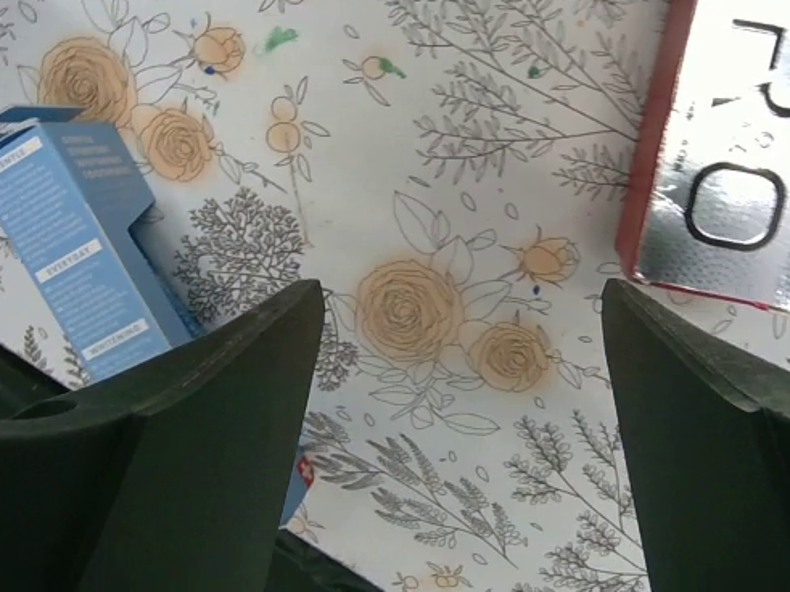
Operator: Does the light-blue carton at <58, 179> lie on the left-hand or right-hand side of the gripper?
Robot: It's left for the light-blue carton at <58, 179>.
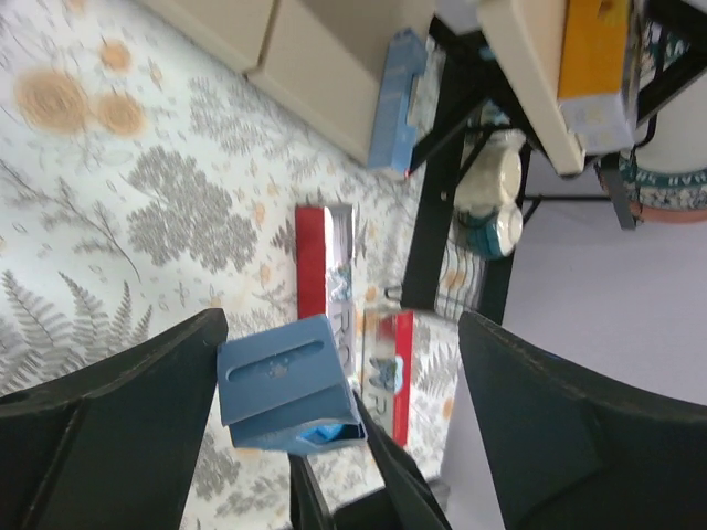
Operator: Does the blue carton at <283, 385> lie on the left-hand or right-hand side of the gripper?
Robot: It's left for the blue carton at <283, 385>.
